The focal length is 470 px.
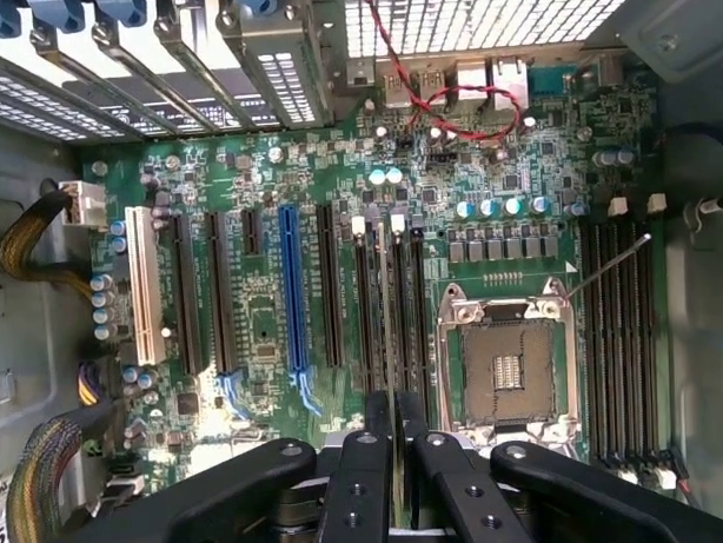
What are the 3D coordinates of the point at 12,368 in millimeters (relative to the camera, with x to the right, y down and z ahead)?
(-161, 45, 208)

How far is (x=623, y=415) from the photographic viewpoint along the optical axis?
0.262 metres

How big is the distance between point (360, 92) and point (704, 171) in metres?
0.176

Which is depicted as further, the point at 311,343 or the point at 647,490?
the point at 311,343

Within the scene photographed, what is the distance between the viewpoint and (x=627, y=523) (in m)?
0.079

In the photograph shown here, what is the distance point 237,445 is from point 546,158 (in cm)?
23.9

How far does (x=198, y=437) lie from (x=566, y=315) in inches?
8.71

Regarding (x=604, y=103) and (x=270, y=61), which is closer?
(x=270, y=61)

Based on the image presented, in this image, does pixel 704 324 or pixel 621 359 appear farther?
pixel 621 359

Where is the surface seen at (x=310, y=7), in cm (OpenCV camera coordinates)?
(-1.7, -8.9, 15.6)

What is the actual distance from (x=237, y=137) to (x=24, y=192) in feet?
0.359

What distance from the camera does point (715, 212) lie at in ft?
0.740

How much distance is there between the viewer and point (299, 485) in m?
0.098

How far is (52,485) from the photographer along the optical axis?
0.184 meters

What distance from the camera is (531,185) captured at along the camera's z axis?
0.849 feet

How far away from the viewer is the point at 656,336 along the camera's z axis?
0.260m

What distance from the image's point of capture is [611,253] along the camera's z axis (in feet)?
0.838

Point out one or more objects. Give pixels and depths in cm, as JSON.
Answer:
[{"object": "green motherboard", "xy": [263, 320], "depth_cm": 26.3}, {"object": "white latches", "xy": [358, 223], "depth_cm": 24.2}, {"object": "square silver processor socket", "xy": [508, 366], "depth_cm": 26.0}]
